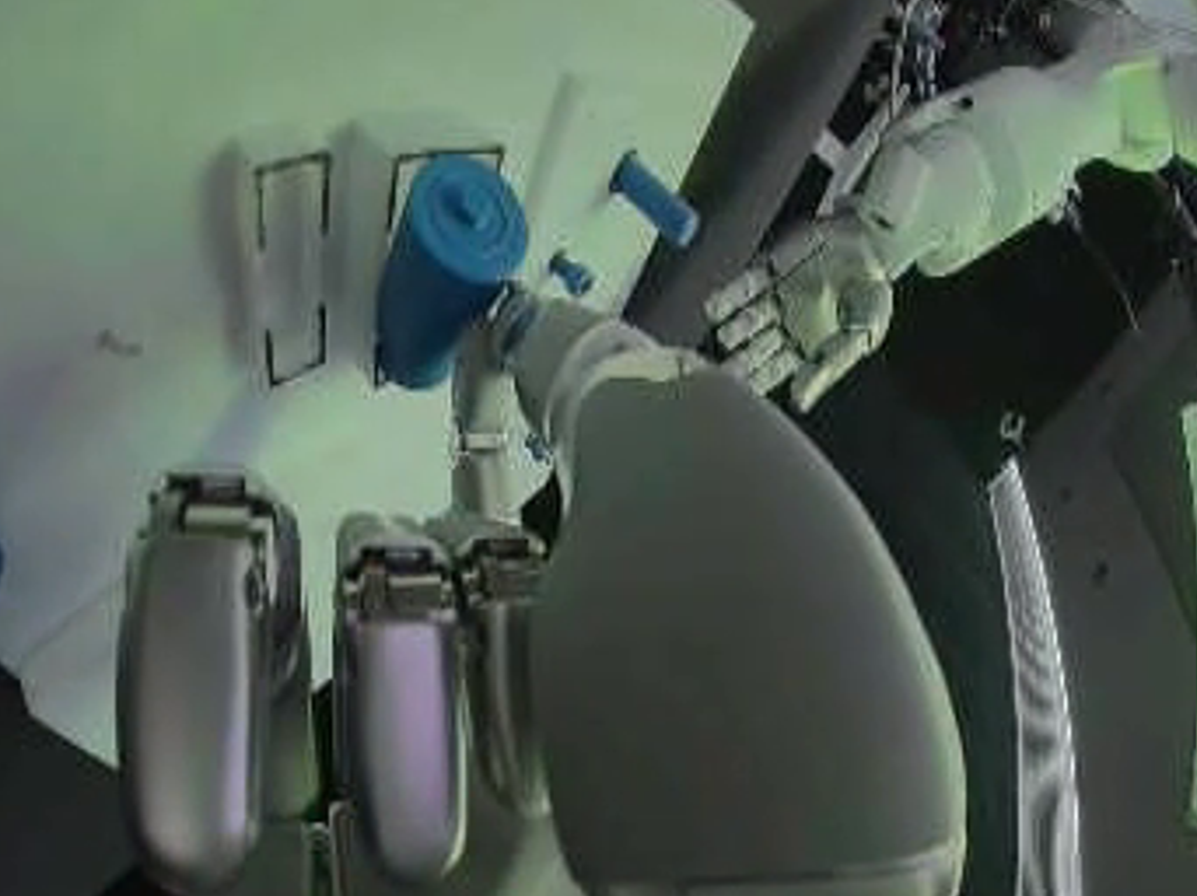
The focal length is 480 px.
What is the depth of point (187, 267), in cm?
8.9
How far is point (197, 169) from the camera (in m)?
0.08
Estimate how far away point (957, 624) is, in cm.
150.1
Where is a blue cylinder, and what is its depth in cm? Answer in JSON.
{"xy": [635, 187], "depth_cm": 22.2}
